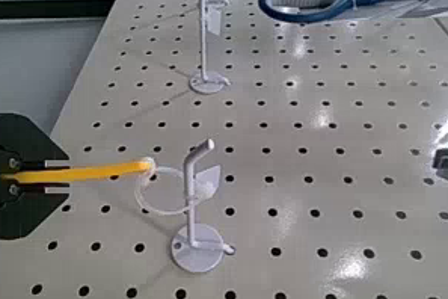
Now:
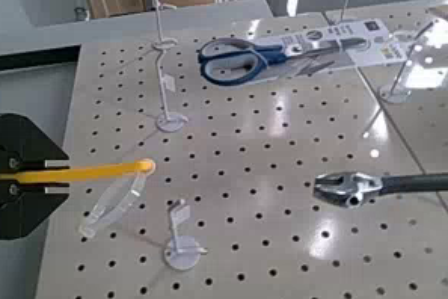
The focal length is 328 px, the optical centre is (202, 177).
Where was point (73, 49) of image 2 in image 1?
[106, 1]
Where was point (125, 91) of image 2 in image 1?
[157, 45]
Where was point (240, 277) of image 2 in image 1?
[279, 297]
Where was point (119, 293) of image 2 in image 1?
[97, 291]
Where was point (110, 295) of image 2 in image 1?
[84, 291]
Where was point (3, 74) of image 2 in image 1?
[27, 23]
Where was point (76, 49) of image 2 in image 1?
[110, 2]
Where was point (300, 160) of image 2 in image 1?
[378, 149]
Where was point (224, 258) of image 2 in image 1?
[258, 266]
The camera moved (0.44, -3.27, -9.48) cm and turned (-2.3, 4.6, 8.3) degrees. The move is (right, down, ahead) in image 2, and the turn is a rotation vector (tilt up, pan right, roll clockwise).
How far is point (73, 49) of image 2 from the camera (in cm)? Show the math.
In image 1: (106, 1)
Lens distortion: small
Corrected for the turn = (106, 1) rotated by (2.3, -4.6, -8.3) degrees = (47, -3)
Parallax in y = -3 - 49 = -52 px
Pixels from centre = -3 - 177 = -180 px
Depth = (focal length * move down - pixels from centre * move ahead) / parallax = (328 * (-3.27) - (-180) * (-9.48)) / (-52) = (-1072.56 - 1706.4) / (-52) = -2778.96 / (-52) = 53.4 cm
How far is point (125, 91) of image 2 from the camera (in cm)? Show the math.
In image 1: (157, 45)
Lens distortion: small
Corrected for the turn = (157, 45) rotated by (2.3, -4.6, -8.3) degrees = (109, 37)
Parallax in y = 37 - 91 = -54 px
Pixels from centre = 37 - 177 = -140 px
Depth = (focal length * move down - pixels from centre * move ahead) / parallax = (328 * (-3.27) - (-140) * (-9.48)) / (-54) = (-1072.56 - 1327.2) / (-54) = -2399.76 / (-54) = 44.4 cm
